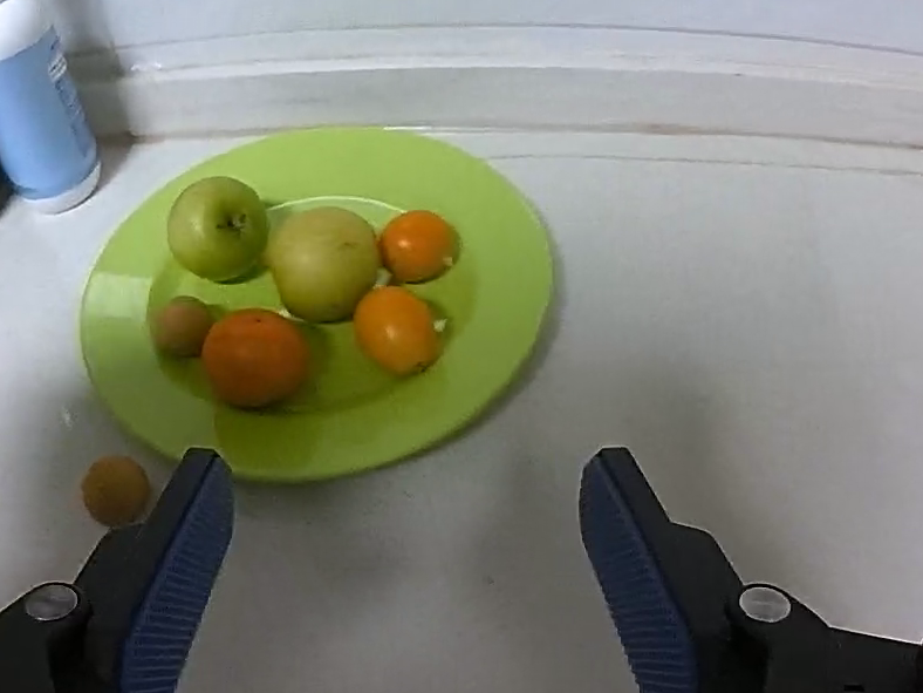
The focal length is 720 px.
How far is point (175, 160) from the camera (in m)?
0.441
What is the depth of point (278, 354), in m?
0.276
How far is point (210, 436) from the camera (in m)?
0.274
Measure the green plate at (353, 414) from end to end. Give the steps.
Physical span ≈ 21.7 cm
Opposite edges: (92, 379), (542, 229)
Span in pixels = sqrt((542 - 92)^2 + (379 - 229)^2) = 474 px
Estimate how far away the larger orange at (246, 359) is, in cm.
29.1
